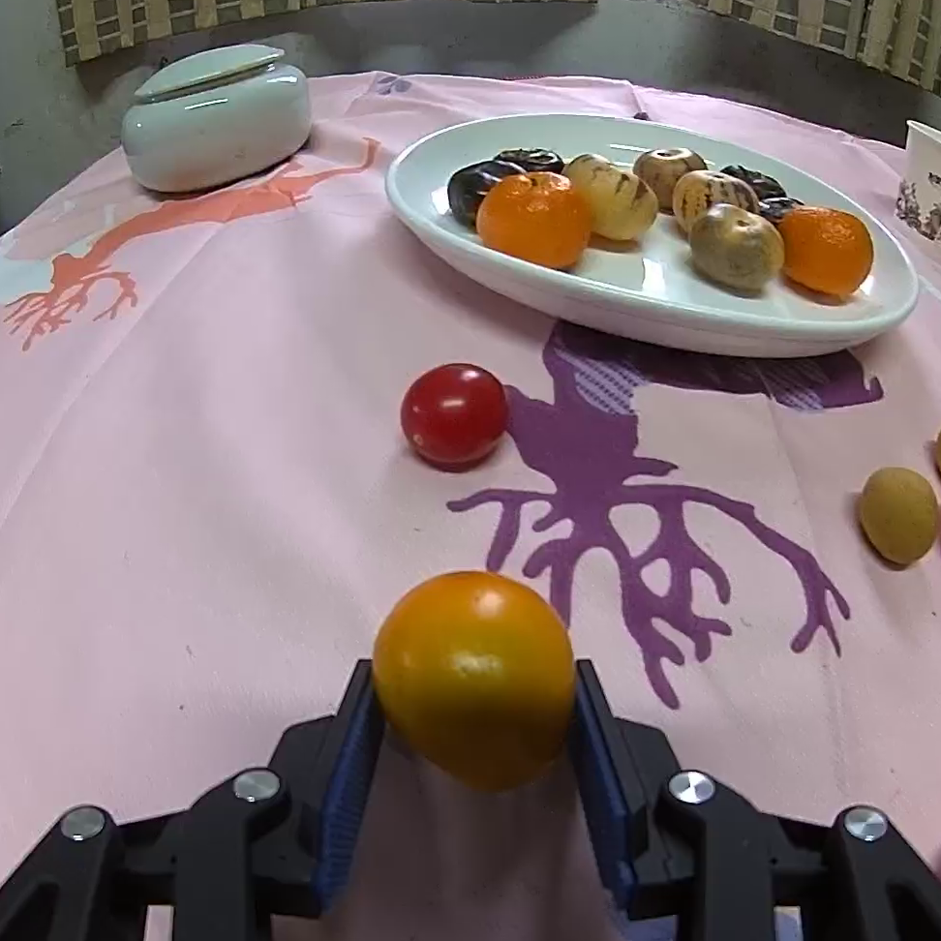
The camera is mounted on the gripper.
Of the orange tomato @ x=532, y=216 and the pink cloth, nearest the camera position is the pink cloth.
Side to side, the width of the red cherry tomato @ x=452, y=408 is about 30 mm.
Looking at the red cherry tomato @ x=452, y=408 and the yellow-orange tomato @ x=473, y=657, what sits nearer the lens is the yellow-orange tomato.
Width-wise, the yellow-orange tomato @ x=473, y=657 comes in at 39 mm.
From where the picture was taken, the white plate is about 162 mm away.
